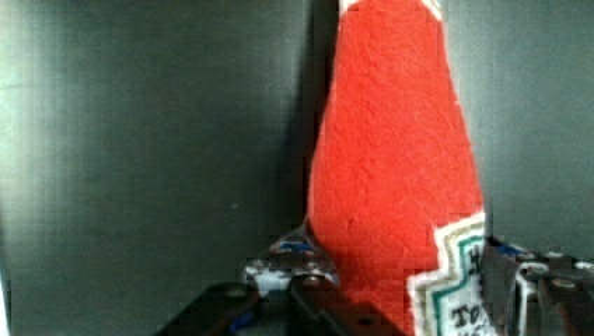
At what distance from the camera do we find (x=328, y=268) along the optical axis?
0.403 feet

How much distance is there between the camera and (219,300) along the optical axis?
100mm

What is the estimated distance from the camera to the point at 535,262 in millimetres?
127

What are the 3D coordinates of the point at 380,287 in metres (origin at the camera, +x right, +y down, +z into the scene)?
(0.037, 0.061, 0.212)

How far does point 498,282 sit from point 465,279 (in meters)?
0.072

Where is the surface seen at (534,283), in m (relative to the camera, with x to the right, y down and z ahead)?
(0.062, 0.032, 0.116)

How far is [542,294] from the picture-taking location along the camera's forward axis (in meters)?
0.110

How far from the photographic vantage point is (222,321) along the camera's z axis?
0.092 metres

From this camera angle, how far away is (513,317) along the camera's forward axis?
12.4 centimetres

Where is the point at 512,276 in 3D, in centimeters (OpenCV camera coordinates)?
(6.0, 3.3, 12.5)

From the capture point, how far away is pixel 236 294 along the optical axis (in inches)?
4.03

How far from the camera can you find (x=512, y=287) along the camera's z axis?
125mm

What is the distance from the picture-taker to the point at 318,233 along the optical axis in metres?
0.223
